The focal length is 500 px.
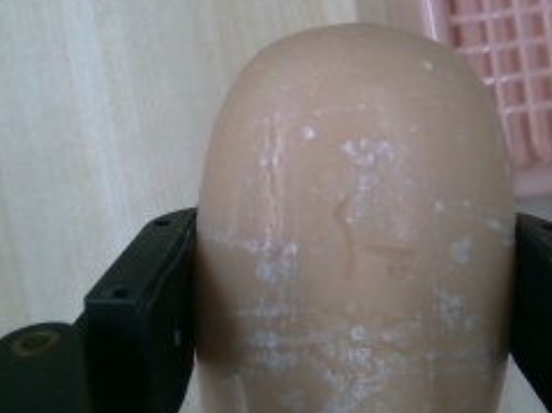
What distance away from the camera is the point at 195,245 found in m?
0.085

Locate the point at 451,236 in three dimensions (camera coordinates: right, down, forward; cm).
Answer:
(2.6, 0.4, 7.3)

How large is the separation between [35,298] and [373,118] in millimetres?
144

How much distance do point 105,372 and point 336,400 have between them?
0.032 m

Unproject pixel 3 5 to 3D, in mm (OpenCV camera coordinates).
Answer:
(-93, -69, 174)

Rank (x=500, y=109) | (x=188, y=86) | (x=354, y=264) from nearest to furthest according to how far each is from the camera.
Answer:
(x=354, y=264), (x=500, y=109), (x=188, y=86)

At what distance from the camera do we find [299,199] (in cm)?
7.3

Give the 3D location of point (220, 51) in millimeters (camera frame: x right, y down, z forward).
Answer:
(-18, -52, 169)

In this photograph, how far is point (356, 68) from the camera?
74mm

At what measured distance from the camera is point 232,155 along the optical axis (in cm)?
7.8

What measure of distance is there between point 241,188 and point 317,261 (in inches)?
0.63

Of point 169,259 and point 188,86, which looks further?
point 188,86

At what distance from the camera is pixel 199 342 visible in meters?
0.084

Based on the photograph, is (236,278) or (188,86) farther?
(188,86)

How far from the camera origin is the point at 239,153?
3.03 inches

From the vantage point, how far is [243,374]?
78mm

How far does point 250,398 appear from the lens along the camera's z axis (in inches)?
3.03

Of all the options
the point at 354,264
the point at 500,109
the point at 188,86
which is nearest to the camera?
the point at 354,264

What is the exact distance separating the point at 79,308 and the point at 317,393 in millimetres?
122

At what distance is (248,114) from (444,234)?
1.36 inches

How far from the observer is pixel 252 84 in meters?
0.079

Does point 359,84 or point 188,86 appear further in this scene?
point 188,86

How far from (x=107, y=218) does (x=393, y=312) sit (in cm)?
12.4
